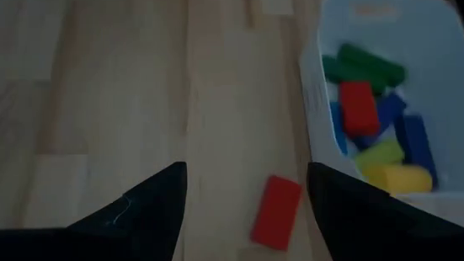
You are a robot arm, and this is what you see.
Q: how long is the red block at (x=275, y=218) actually, not in the image
Round it. Use a full sentence.
A: The actual length of the red block at (x=275, y=218) is close to 0.06 m.
Q: how wide is the red block at (x=275, y=218), more than 0.057 m? (Y/N)
A: N.
Q: Need depth of the blue block at (x=412, y=138) from the camera. Round it. Use a full sentence.
A: By my estimate, the blue block at (x=412, y=138) is 0.28 m from the camera.
